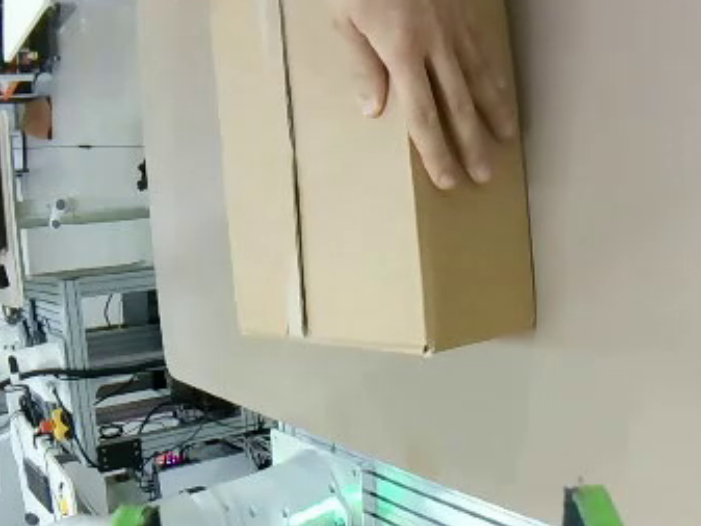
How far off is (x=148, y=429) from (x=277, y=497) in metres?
1.66

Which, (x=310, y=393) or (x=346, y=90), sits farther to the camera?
(x=310, y=393)

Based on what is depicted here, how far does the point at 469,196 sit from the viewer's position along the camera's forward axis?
471 mm

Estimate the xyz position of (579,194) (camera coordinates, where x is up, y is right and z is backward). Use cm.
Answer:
(4.4, 14.5, -46.2)

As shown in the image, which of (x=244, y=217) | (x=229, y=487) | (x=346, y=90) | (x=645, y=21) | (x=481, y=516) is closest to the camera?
(x=645, y=21)

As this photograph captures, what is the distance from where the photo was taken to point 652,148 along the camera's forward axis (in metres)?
0.41

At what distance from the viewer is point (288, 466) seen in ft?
3.22

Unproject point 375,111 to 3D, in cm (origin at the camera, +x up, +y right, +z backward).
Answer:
(9.3, 1.5, -45.3)

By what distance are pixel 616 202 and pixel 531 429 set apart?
0.18 meters

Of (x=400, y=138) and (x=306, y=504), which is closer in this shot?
(x=400, y=138)

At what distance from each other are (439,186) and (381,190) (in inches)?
1.43

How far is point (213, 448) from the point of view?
2574 mm

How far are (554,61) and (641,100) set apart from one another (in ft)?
0.23

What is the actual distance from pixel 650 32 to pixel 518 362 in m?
0.24

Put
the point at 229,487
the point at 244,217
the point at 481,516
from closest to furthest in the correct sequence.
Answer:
1. the point at 244,217
2. the point at 481,516
3. the point at 229,487

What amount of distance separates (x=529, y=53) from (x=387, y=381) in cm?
30.7

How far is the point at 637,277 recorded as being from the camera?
0.43 metres

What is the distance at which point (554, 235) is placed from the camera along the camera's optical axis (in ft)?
1.58

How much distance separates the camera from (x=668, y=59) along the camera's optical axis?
39.8cm

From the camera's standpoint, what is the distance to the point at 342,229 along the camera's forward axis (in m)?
0.50

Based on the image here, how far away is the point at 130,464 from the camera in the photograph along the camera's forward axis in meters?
2.29

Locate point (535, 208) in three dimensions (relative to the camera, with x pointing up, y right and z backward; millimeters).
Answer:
(37, 123, -492)

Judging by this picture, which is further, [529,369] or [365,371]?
[365,371]
